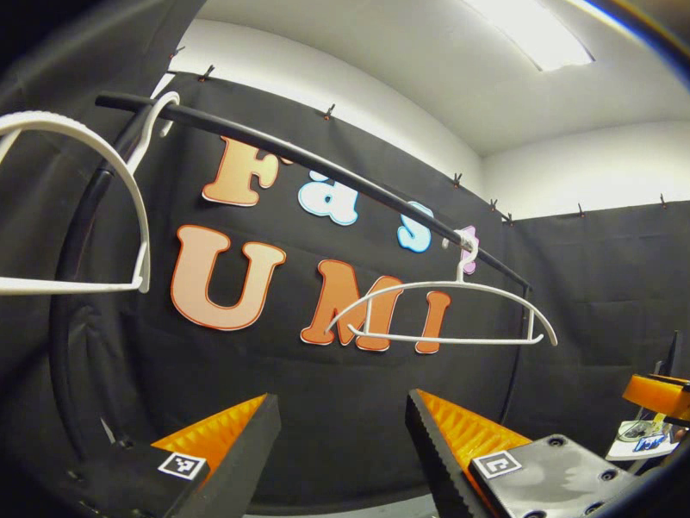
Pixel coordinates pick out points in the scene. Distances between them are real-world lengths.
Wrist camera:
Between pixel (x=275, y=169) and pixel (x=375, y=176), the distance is 0.404 m.
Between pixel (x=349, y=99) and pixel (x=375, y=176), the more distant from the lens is pixel (x=349, y=99).
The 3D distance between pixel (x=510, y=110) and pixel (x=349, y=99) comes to 1.648 m.
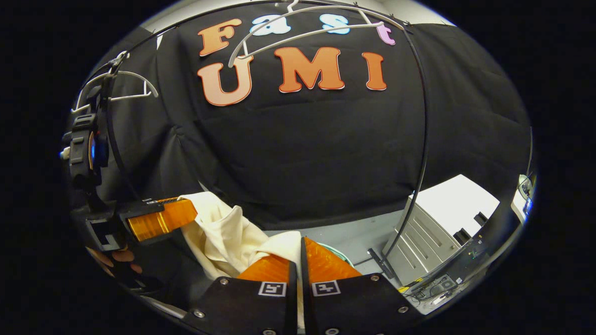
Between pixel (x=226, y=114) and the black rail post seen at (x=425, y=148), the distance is 0.927 m.
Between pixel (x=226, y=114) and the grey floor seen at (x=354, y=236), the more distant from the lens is the grey floor seen at (x=354, y=236).
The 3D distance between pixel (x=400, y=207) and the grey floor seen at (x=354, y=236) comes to 0.525 m.
